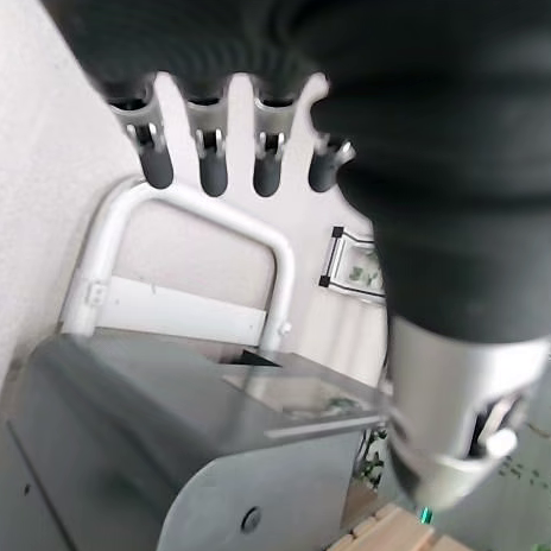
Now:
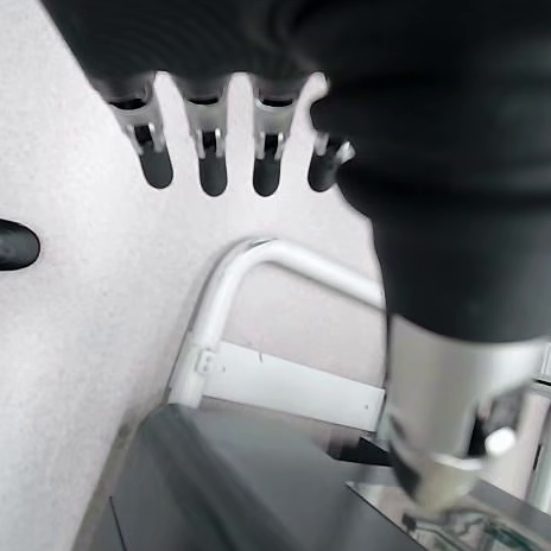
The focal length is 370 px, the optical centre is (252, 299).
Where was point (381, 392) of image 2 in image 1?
[263, 313]
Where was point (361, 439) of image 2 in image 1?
[245, 352]
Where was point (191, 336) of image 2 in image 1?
[80, 272]
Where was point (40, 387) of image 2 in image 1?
out of view
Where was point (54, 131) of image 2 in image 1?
out of view
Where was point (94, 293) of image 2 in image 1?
out of view
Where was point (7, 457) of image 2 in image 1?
out of view
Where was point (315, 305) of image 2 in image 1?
[203, 242]
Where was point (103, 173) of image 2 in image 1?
out of view
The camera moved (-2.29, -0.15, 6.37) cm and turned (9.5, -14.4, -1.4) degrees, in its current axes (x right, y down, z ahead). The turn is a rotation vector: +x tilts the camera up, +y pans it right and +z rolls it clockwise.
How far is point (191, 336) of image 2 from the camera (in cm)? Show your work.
In image 1: (80, 272)
Lens distortion: small
With the camera's turn undone = (80, 272) rotated by (-9.5, 14.4, 1.4) degrees = (183, 331)
Disparity in x = 183 - 191 = -8 px, too small to triangulate
Estimated depth ≈ 52.4 cm
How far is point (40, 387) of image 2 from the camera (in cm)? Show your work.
In image 1: out of view, so can't triangulate
Estimated depth ≈ 47.8 cm
